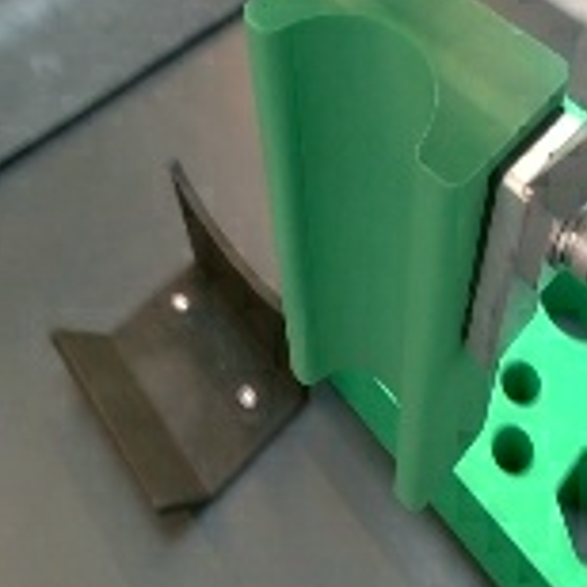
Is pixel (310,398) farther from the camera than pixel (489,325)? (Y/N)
Y.

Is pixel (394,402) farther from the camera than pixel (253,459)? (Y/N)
N.

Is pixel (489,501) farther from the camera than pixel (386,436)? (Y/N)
N.

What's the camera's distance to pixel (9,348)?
Close to 0.420 metres.

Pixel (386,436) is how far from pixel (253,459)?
0.082 metres

